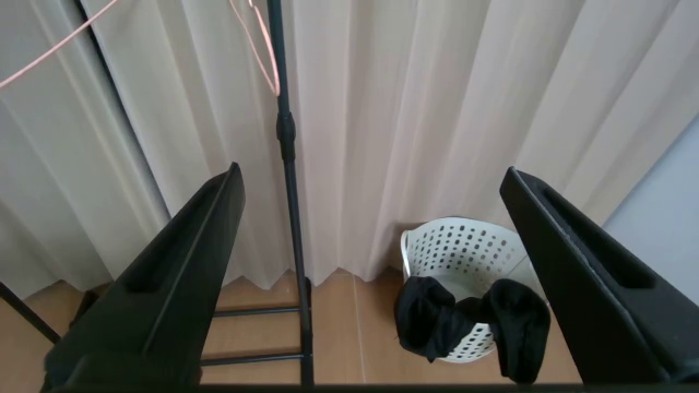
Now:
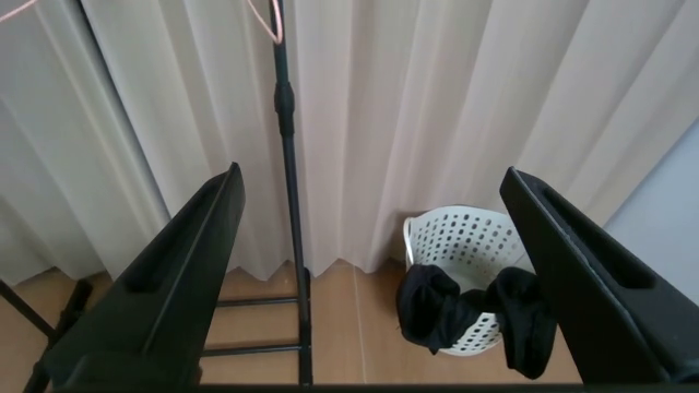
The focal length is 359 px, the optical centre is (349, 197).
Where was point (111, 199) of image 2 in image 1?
[119, 214]
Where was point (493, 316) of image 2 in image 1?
[486, 326]
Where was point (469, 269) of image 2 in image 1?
[465, 277]
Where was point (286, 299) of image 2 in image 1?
[288, 308]
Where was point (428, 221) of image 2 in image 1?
[425, 232]
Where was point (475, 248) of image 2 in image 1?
[471, 257]
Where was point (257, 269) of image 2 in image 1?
[259, 277]
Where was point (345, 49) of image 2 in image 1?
[343, 73]
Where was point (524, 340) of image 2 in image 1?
[517, 349]
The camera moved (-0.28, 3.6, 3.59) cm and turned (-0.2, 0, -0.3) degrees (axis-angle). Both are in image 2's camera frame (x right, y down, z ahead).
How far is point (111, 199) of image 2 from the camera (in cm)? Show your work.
In image 1: (119, 214)
Lens distortion: small
Corrected for the turn = (119, 214) rotated by (0.2, 0, 0.3) degrees = (119, 212)
Disparity in y = 212 - 199 = 13 px
Pixels from centre = 212 - 197 = 15 px
Depth = (focal length * move down - pixels from centre * move ahead) / disparity = (359 * 3.6 - 15 * 3.59) / 13 = (1292.4 - 53.85) / 13 = 1238.55 / 13 = 95.3 cm
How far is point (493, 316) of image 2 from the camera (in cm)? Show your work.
In image 1: (486, 326)
Lens distortion: small
Corrected for the turn = (486, 326) rotated by (0.2, 0, 0.3) degrees = (485, 325)
Disparity in y = 325 - 316 = 9 px, too small to triangulate
Estimated depth ~ 85.4 cm
